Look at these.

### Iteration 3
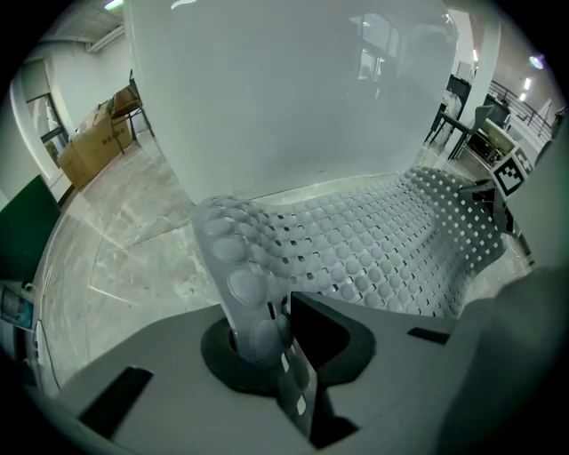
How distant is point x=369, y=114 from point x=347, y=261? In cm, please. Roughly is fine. approx. 28 centimetres
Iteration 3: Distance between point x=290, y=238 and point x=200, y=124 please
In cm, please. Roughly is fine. approx. 22 centimetres
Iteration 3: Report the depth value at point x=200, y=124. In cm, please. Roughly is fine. approx. 14 centimetres

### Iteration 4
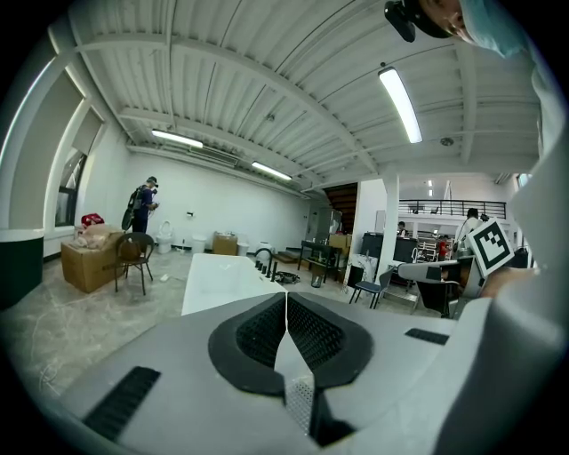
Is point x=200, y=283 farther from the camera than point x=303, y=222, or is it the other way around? point x=303, y=222
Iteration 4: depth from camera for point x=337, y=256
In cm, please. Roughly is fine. approx. 327 centimetres
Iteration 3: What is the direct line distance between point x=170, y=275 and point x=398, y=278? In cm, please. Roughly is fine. approx. 38 centimetres
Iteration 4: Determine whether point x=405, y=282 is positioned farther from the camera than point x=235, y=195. no
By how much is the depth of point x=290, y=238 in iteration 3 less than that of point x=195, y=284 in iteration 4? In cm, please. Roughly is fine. 61 centimetres
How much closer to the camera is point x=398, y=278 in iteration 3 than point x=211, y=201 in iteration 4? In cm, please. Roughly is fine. 360 centimetres
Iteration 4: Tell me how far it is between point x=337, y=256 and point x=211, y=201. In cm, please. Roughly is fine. approx. 392 centimetres
